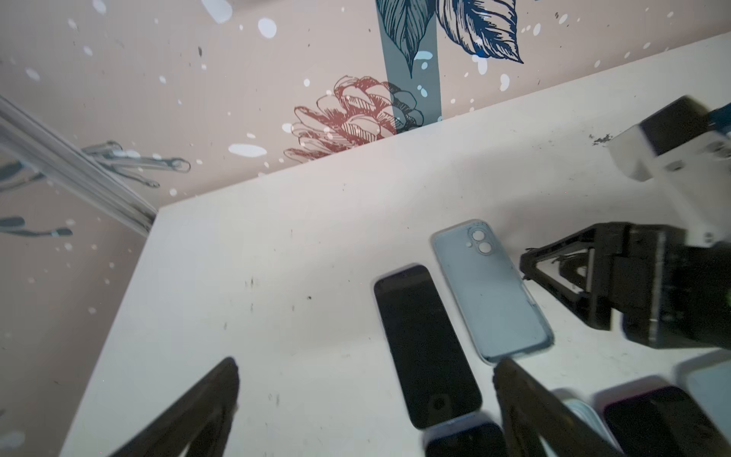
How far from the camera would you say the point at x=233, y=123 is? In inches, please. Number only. 17
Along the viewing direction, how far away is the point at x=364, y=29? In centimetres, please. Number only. 37
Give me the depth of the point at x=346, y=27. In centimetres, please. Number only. 37
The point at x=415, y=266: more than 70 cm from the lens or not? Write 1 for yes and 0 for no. 0
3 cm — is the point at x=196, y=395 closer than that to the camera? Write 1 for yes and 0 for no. 0
